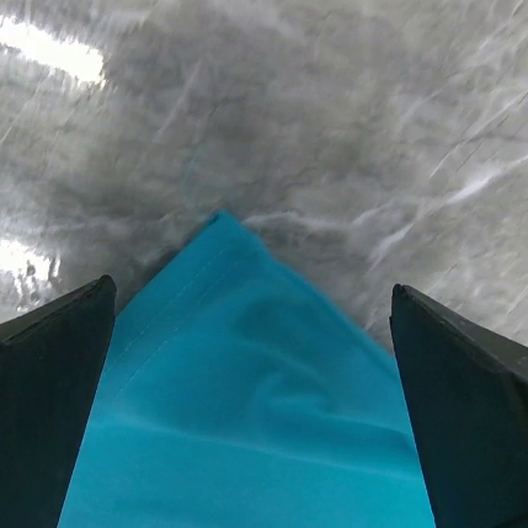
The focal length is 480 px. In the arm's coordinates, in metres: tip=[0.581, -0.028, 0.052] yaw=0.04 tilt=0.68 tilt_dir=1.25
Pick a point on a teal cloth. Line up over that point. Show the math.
Teal cloth: pixel (249, 410)
Going straight down, the gripper lands at: (234, 265)
Error right in the image ≈ 0.005 m
Error up in the image ≈ -0.060 m
Image right, in the arm's axes = (cos(yaw), sin(yaw)) = (cos(0.04), sin(0.04)) = (0.999, 0.040)
Image up, in the arm's axes = (-sin(yaw), cos(yaw)) = (-0.040, 0.999)
Move = error right × image right + error up × image up = 0.005 × (0.999, 0.040) + (-0.060) × (-0.040, 0.999) = (0.007, -0.060) m
New position = tip + move = (0.581, -0.028) + (0.007, -0.060) = (0.588, -0.088) m
Length of the move = √(0.007² + (-0.060)²) = 0.060 m
Lined up already (within 0.02 m)? 0.060 ≥ 0.02, so no
